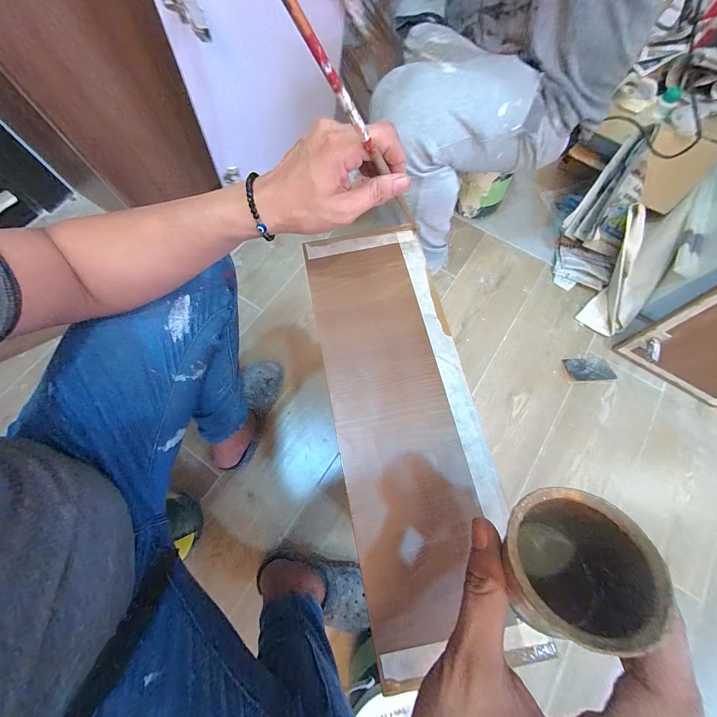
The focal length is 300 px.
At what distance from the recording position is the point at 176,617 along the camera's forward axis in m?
0.333

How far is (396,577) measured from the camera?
0.270 metres

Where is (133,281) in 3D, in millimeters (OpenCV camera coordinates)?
(-235, -80, 316)

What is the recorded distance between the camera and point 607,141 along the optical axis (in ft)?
2.699

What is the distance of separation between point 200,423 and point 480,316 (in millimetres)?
752

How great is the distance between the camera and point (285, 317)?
87.2 cm

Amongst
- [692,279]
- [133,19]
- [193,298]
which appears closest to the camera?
[193,298]

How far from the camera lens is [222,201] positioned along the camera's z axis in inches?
11.19

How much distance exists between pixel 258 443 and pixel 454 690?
2.193 ft

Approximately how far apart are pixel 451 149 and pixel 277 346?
1.944ft

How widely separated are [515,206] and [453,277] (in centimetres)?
36.2

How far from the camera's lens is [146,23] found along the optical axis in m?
0.514

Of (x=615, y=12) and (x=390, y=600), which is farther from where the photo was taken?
(x=615, y=12)

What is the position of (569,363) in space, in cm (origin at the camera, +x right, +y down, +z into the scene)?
(56.1, 1.4, 80.7)

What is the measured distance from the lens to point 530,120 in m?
0.518

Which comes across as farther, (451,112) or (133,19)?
(133,19)

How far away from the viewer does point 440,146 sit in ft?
1.560

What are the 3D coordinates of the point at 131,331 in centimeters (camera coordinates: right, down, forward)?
(-27.4, -3.2, 36.6)

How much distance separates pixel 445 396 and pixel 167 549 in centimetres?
39.8

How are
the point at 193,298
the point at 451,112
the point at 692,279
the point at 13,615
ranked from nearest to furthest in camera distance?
the point at 13,615 < the point at 193,298 < the point at 451,112 < the point at 692,279

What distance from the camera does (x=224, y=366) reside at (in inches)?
19.58

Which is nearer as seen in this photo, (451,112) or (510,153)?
(451,112)

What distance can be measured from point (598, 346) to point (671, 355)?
0.502 ft
